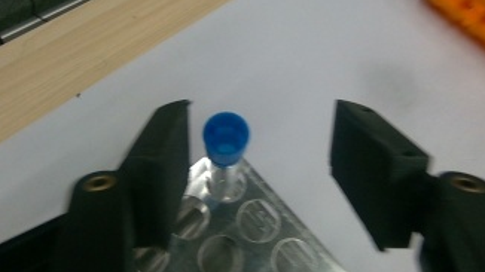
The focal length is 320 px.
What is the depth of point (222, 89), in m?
0.26
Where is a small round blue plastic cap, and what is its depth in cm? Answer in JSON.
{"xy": [226, 130], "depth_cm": 11.2}
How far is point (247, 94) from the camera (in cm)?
26.4
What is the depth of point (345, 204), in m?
0.23
